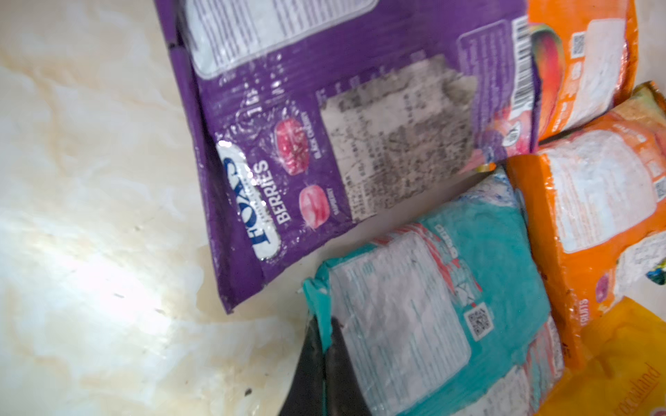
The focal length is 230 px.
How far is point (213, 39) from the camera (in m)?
0.072
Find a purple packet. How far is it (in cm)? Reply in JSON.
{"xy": [355, 100], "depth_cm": 7.9}
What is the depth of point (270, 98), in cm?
7.6
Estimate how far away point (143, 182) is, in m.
0.087
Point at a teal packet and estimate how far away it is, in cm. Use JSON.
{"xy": [435, 298], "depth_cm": 10.2}
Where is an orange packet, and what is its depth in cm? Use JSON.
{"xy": [590, 185], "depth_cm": 13.0}
